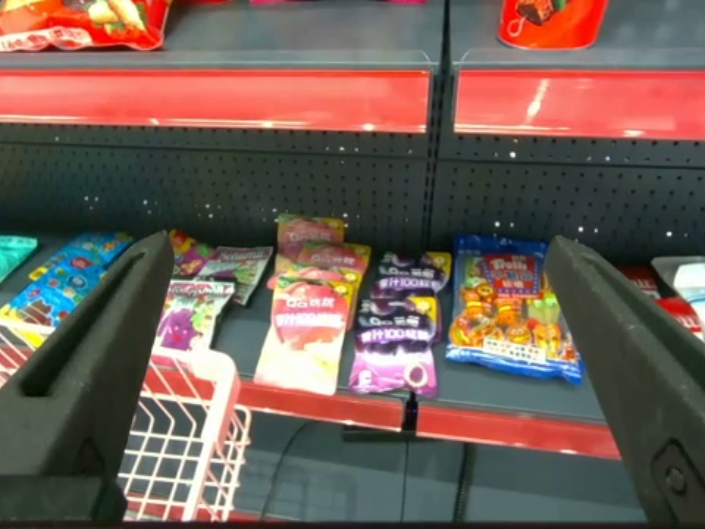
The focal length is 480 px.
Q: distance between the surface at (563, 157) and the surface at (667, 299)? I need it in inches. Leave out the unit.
9.0
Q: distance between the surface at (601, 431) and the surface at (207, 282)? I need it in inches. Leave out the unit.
21.6
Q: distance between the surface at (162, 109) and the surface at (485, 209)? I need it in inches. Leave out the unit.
20.2
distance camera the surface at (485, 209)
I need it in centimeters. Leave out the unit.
73.1
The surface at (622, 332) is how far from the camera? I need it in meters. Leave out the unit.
0.096
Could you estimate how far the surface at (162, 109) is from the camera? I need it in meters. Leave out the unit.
0.349
